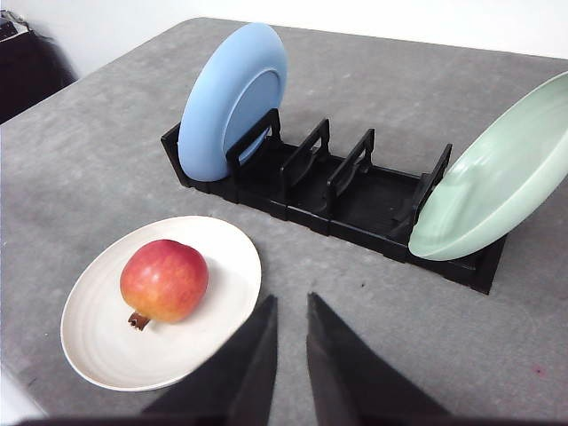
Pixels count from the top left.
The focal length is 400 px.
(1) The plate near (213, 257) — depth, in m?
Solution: 0.451 meters
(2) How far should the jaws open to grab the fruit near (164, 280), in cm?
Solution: 7.7 centimeters
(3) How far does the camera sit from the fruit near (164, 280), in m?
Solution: 0.364 meters
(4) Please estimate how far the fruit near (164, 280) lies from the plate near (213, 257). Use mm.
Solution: 91 millimeters
